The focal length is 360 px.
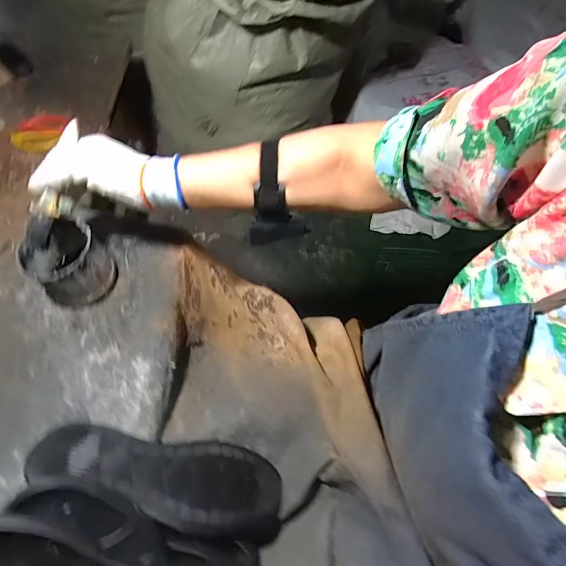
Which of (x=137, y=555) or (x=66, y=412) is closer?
(x=137, y=555)

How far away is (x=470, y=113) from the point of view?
245 millimetres

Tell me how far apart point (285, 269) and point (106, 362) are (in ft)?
2.469

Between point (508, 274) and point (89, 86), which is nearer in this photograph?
point (508, 274)

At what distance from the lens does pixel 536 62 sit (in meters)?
0.213

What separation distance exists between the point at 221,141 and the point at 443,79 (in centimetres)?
80.4

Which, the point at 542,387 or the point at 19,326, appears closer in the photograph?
the point at 542,387

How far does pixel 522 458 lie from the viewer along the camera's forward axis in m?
0.220

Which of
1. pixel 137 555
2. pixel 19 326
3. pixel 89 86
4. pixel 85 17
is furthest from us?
pixel 85 17

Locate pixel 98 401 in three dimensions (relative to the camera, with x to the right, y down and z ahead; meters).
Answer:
(-0.227, 0.146, 0.441)

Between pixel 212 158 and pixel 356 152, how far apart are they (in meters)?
0.167

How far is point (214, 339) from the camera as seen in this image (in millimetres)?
568

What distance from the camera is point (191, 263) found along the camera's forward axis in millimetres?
547

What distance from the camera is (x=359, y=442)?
0.372m

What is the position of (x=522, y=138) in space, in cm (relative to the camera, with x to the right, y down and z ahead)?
(14.3, -8.6, 21.4)

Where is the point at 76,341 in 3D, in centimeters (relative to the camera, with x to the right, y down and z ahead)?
(-28.0, 7.9, 48.4)

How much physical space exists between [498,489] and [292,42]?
810 millimetres

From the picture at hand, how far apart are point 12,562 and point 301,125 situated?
92.3 centimetres

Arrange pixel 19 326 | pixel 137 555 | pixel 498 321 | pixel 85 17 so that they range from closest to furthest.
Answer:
1. pixel 498 321
2. pixel 137 555
3. pixel 19 326
4. pixel 85 17

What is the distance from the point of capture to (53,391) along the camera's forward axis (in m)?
0.448

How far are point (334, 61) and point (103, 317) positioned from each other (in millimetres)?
754

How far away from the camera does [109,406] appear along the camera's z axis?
0.439m

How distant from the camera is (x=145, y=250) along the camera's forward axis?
55.2 cm
